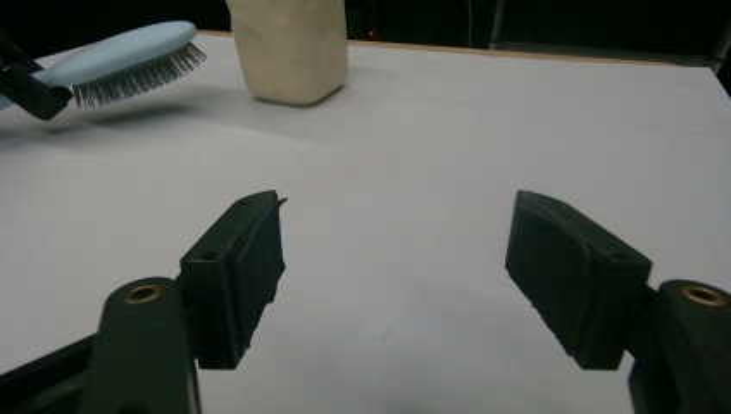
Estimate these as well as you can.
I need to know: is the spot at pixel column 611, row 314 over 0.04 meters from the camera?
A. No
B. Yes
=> B. Yes
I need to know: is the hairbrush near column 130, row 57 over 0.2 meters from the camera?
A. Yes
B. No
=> A. Yes
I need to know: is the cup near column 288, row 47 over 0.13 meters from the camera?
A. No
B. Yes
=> B. Yes
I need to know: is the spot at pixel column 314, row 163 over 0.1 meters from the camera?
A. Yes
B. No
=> A. Yes
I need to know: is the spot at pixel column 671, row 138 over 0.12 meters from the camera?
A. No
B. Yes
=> B. Yes
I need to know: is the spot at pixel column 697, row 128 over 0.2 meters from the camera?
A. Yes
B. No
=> A. Yes
